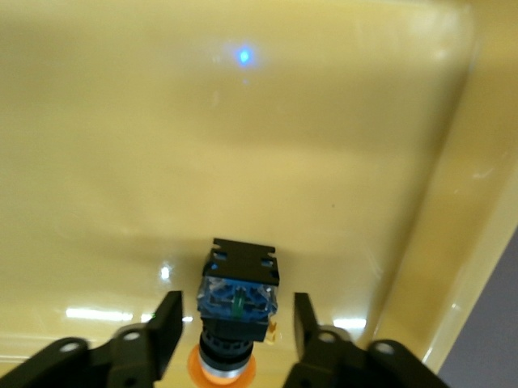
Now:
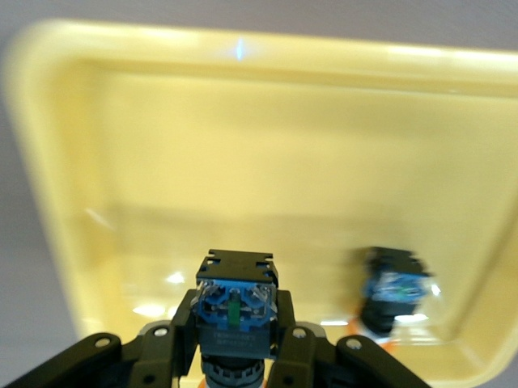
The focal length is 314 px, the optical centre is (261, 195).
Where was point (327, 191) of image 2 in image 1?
[130, 158]
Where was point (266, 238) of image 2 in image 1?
[65, 227]
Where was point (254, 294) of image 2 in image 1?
moved
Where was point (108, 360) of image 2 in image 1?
on the gripper
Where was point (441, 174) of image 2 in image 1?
[297, 135]
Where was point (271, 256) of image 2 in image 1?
moved
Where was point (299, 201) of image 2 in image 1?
[95, 173]
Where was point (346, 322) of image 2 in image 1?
hidden
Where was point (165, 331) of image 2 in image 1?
on the gripper
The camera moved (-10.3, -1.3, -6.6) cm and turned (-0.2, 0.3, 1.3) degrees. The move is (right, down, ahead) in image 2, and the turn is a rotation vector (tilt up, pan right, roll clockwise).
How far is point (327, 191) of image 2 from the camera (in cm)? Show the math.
Match in image 1: (130, 158)
Lens distortion: small
Corrected for the turn = (130, 158) rotated by (0.2, -0.3, -1.3) degrees = (127, 160)
Disparity in x = 127 - 327 = -200 px
Pixels from centre = 127 - 261 = -134 px
Depth = (focal length × move right - pixels from centre × move ahead) / disparity = (314 × (-10.3) - (-134) × (-6.6)) / (-200) = (-3234.2 - 884.4) / (-200) = -4118.6 / (-200) = 20.6 cm
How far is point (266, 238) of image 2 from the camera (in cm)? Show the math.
Match in image 1: (65, 227)
Lens distortion: small
Corrected for the turn = (65, 227) rotated by (0.2, -0.3, -1.3) degrees = (64, 230)
Disparity in x = 64 - 266 = -202 px
Pixels from centre = 64 - 261 = -197 px
Depth = (focal length × move right - pixels from centre × move ahead) / disparity = (314 × (-10.3) - (-197) × (-6.6)) / (-202) = (-3234.2 - 1300.2) / (-202) = -4534.4 / (-202) = 22.4 cm
